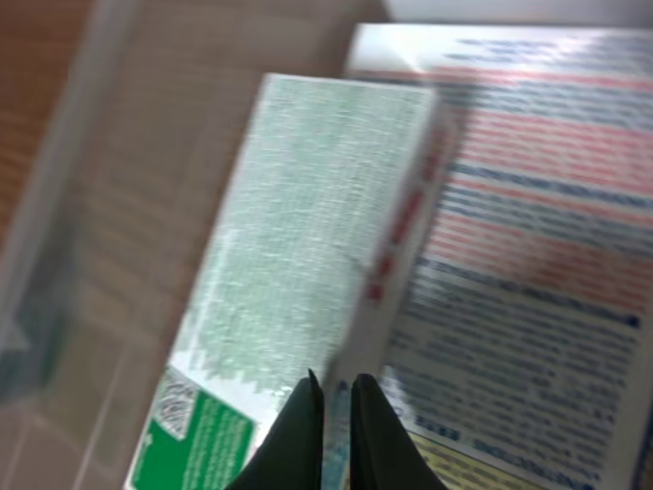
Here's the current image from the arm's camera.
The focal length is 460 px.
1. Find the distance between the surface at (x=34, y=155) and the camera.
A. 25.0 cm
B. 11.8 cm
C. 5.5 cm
A
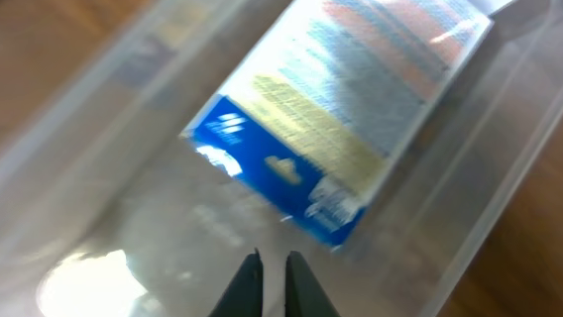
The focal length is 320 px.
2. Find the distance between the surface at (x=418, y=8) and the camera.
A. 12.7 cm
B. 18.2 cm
B
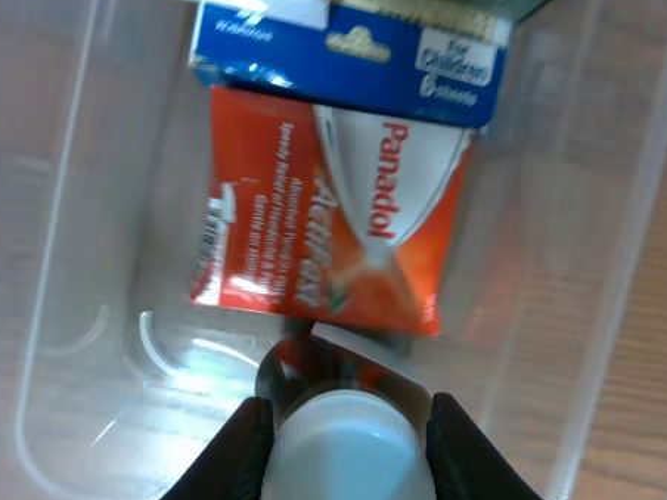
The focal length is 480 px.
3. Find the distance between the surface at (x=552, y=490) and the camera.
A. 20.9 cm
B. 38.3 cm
A
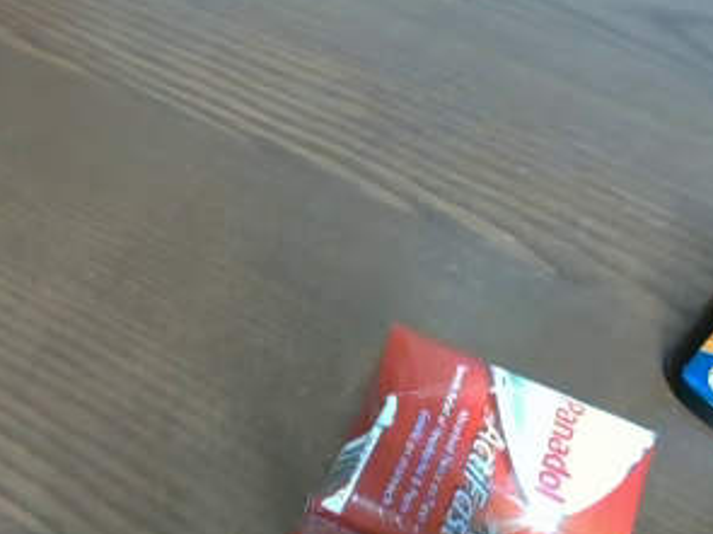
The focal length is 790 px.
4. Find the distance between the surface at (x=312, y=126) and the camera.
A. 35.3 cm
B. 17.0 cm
A
